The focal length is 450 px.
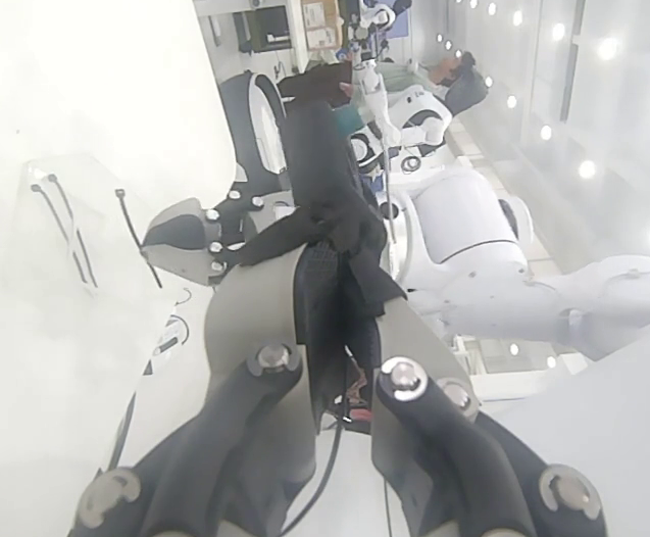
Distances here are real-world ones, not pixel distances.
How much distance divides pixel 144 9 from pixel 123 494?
22.20 inches

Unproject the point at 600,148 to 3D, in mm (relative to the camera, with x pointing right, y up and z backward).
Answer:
(3147, 1369, -4960)

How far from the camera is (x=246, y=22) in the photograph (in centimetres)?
271.7

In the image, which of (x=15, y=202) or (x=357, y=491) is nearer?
(x=15, y=202)

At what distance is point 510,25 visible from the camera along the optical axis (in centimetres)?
586.7

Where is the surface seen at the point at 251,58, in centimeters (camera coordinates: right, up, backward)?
(-46.2, 136.6, -295.8)

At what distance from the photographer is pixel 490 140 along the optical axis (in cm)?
619.5

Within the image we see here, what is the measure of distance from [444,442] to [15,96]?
0.364 m

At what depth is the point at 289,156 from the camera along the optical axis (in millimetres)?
240

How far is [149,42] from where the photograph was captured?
1.689 feet

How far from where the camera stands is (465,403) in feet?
0.281

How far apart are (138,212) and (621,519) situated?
1.586 feet

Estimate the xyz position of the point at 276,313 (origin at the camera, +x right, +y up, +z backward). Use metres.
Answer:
(-0.011, -0.011, -0.112)

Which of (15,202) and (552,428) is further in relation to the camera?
(552,428)

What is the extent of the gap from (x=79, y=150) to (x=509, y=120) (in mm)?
6665

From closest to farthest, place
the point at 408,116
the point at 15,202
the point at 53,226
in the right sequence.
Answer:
the point at 15,202 < the point at 53,226 < the point at 408,116

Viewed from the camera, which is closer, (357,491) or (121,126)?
(357,491)

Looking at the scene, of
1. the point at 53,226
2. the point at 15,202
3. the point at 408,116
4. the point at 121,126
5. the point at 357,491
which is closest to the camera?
the point at 15,202

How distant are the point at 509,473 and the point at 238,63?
10.165 feet

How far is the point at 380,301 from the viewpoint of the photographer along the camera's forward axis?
11.4 cm

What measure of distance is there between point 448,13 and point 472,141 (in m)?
1.734

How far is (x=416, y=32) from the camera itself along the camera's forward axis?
6.034 meters

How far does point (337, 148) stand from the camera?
0.229 metres
